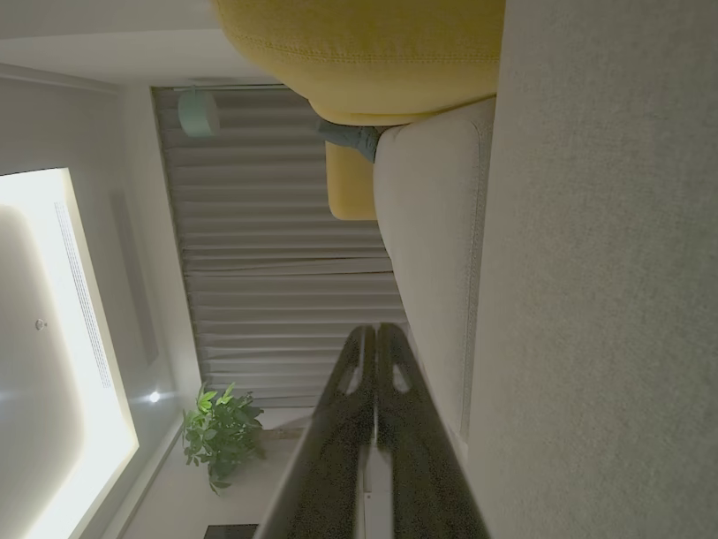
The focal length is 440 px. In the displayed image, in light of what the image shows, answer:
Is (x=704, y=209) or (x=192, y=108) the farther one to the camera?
(x=192, y=108)

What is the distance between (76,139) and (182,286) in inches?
57.22

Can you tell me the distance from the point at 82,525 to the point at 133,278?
1.897 meters

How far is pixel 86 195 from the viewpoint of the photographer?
10.339 ft

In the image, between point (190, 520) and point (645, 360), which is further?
point (190, 520)

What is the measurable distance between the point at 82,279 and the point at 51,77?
4.134 feet

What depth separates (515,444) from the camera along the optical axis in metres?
0.300

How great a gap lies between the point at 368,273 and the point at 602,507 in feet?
12.529

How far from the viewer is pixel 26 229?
8.430ft

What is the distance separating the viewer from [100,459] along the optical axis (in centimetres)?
317.3

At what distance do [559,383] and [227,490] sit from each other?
3758 mm

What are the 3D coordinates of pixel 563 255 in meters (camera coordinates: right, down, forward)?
(0.111, -0.007, 0.233)

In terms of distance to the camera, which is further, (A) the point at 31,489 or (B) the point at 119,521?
(B) the point at 119,521

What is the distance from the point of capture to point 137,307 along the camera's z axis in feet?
12.507

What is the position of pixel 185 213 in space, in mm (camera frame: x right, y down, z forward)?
(-1494, -478, 3856)

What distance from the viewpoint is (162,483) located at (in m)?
3.486

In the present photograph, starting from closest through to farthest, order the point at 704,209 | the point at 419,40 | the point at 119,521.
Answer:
the point at 704,209, the point at 419,40, the point at 119,521

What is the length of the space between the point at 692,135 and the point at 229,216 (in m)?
3.934

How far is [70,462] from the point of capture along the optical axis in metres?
2.868

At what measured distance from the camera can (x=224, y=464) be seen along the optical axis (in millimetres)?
3520

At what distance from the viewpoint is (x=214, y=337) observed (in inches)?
165.93

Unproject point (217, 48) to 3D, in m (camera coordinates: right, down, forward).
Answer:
(-0.633, -0.990, 2.042)

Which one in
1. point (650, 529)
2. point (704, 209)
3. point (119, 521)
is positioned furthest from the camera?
point (119, 521)
